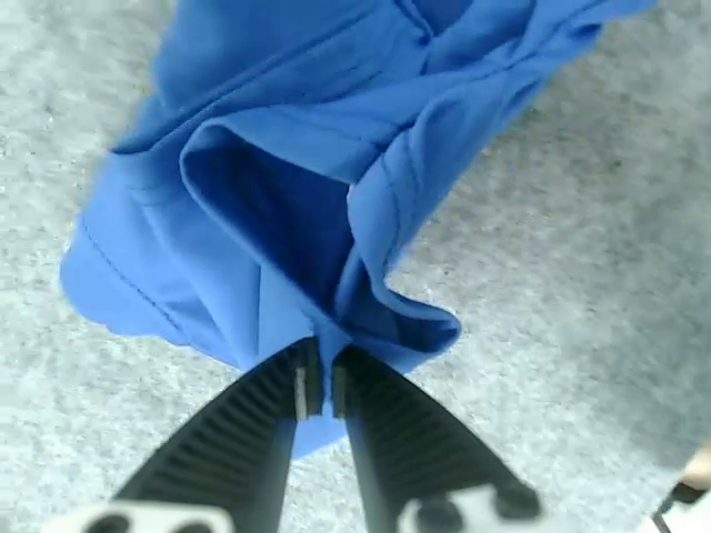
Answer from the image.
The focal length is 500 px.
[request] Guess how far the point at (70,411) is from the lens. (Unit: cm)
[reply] about 22.6 cm
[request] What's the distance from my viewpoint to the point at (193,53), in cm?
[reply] about 15.3 cm
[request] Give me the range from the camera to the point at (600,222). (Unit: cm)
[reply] about 17.5 cm
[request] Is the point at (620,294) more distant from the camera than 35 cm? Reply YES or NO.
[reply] NO
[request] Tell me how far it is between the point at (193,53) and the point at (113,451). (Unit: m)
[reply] about 0.179 m
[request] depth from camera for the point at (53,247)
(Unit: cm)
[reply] about 20.1 cm
